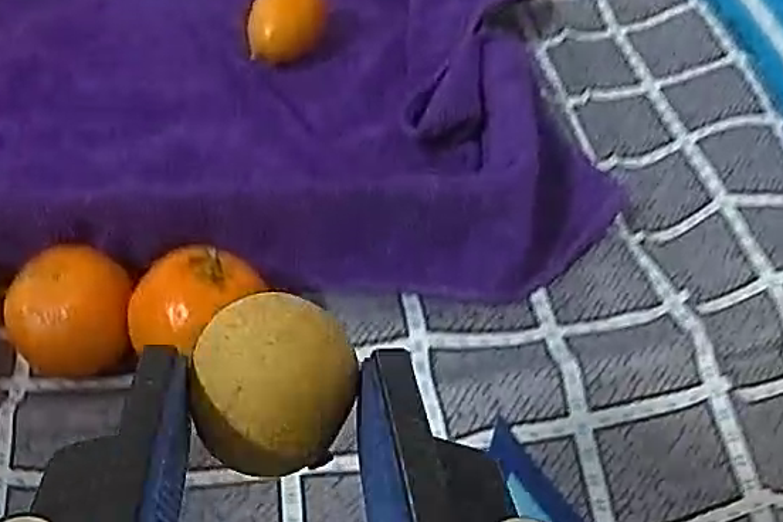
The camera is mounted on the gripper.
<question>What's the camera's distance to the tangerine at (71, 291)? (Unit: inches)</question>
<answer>Estimated at 10.1 inches.</answer>
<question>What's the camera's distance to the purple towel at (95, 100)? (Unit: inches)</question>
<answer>Estimated at 14.4 inches.</answer>
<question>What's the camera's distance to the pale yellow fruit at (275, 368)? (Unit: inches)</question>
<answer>Estimated at 4.4 inches.</answer>
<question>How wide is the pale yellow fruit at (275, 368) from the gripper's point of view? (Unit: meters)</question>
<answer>0.022 meters wide.</answer>
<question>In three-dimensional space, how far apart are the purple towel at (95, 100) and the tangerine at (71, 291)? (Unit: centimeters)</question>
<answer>About 12.8 centimeters.</answer>
